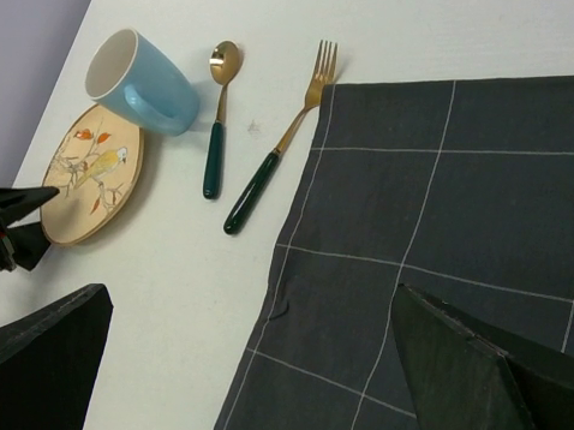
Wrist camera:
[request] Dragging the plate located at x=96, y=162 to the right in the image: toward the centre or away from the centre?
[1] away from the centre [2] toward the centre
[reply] [2]
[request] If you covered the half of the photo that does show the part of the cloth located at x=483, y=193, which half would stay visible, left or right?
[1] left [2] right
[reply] [1]
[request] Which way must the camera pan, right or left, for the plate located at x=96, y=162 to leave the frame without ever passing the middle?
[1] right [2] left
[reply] [1]
